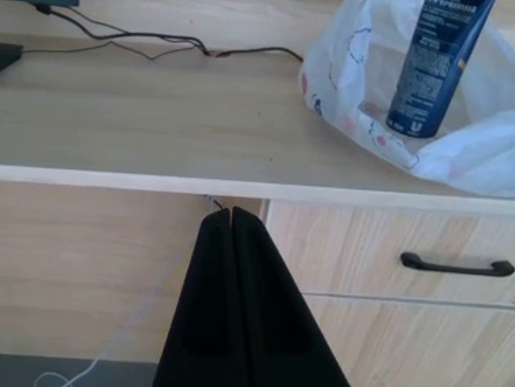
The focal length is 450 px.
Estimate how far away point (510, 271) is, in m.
0.516
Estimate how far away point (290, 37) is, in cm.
81.0
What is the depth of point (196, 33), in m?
0.802
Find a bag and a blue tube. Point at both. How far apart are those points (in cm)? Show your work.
Bag: pixel (504, 151), depth ≈ 43.4 cm
Blue tube: pixel (455, 11), depth ≈ 44.9 cm
Difference across the image ≈ 14.7 cm
Depth difference = 44.9 - 43.4 = 1.5 cm
Total distance = √(difference across the image² + depth difference²) = √(14.7² + 1.5²) = 14.8 cm
